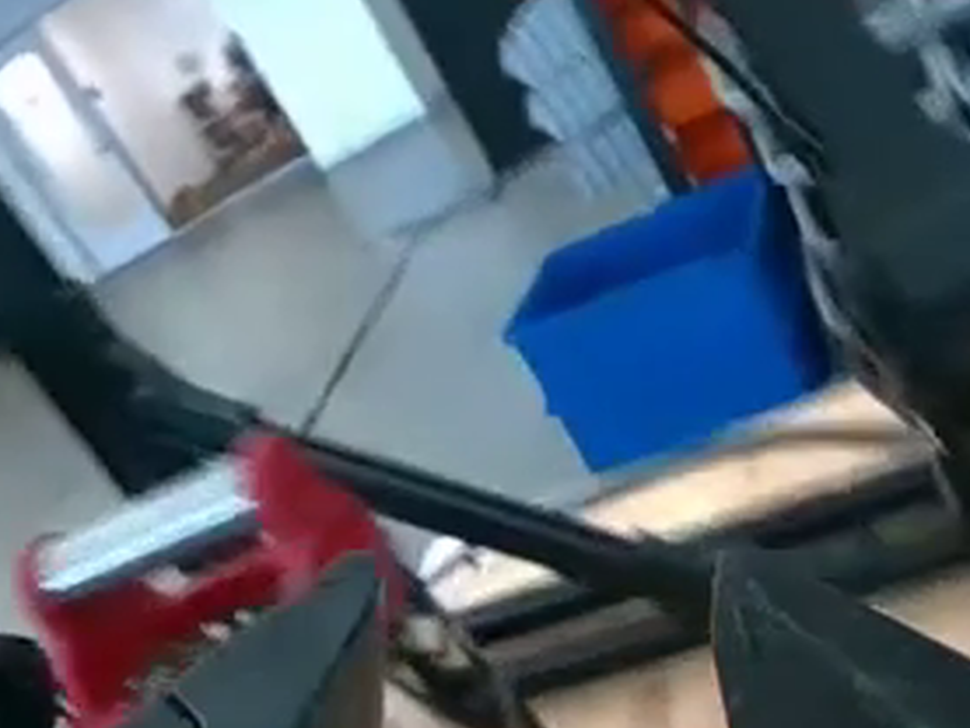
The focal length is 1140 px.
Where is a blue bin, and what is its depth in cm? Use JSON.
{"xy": [667, 341], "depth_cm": 212.4}
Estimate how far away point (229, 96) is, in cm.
504.6
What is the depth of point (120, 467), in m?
0.543
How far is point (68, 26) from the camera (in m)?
4.995
